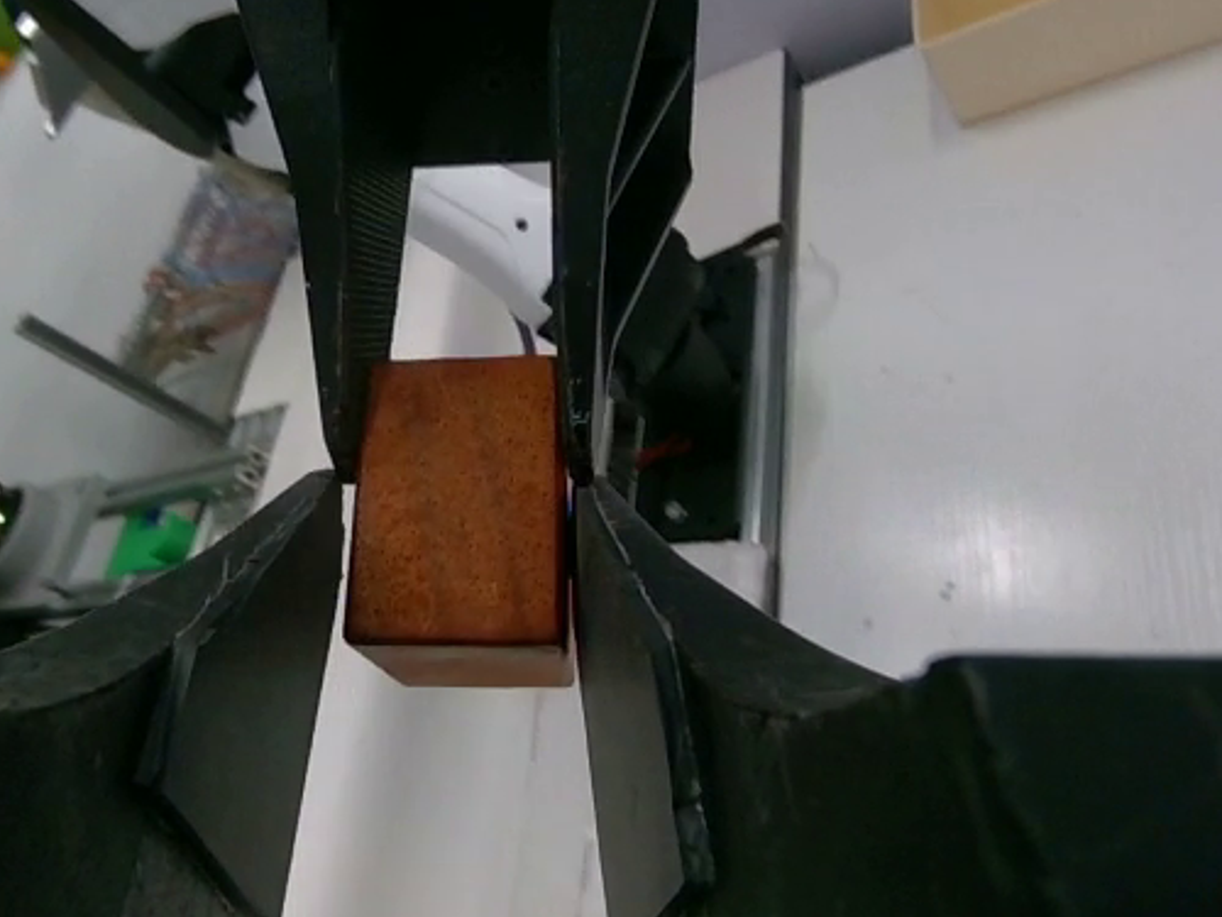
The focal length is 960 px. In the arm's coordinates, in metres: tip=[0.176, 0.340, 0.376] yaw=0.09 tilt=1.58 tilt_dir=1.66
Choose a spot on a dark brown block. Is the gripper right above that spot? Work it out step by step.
Dark brown block: at (455, 605)
Where the gripper would land: (454, 488)
Offset right in the image ≈ 0.008 m
Offset up in the image ≈ -0.025 m
Image right, in the arm's axes = (cos(yaw), sin(yaw)) = (cos(0.09), sin(0.09)) = (0.996, 0.090)
Image up, in the arm's axes = (-sin(yaw), cos(yaw)) = (-0.090, 0.996)
Move = offset right · image right + offset up · image up = 0.008 · (0.996, 0.090) + (-0.025) · (-0.090, 0.996) = (0.010, -0.024) m
Goal = tip + move = (0.176, 0.340) + (0.010, -0.024) = (0.186, 0.316) m
Length of the move = √(0.010² + (-0.024)²) = 0.026 m
Lined up (within 0.02 m)? 0.026 ≥ 0.02, so no
